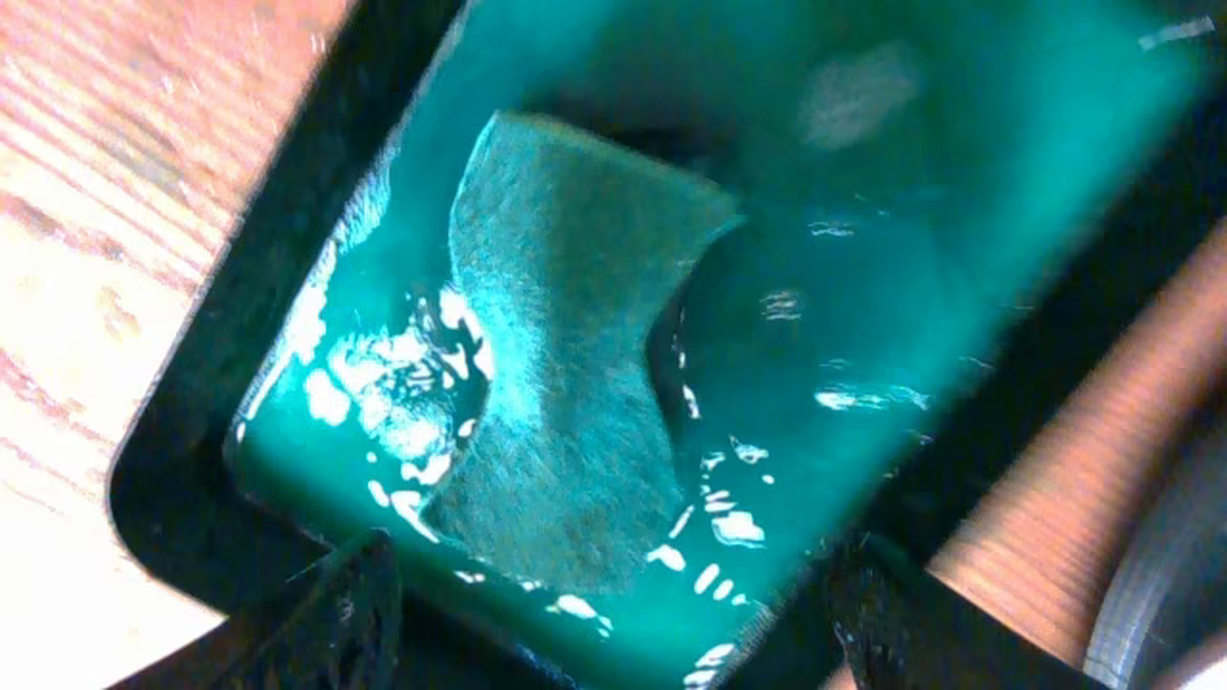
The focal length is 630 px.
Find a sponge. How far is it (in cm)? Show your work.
Pixel: (585, 223)
Opposite edges: (521, 578), (610, 142)
Size in the image = √((610 - 521)² + (578 - 142)²) = 445 px
Actual size ≈ 11.7 cm
Distance from the camera = focal length · actual size / size in the image = 630 · 11.7 / 445 = 16.6 cm
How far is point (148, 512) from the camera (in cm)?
16.2
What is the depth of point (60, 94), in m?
0.17
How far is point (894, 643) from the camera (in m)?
0.08
